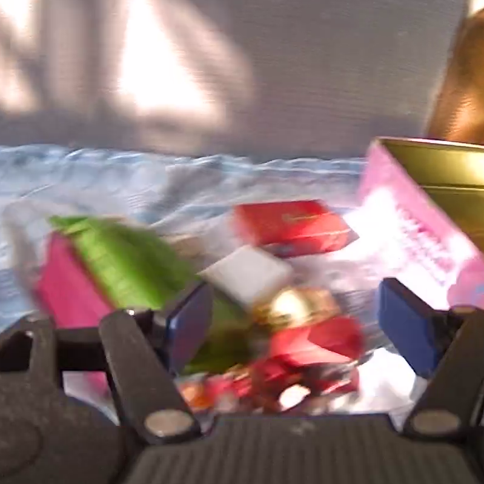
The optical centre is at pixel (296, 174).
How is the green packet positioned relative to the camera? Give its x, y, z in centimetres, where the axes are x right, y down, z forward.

(-9.6, 4.4, 22.5)

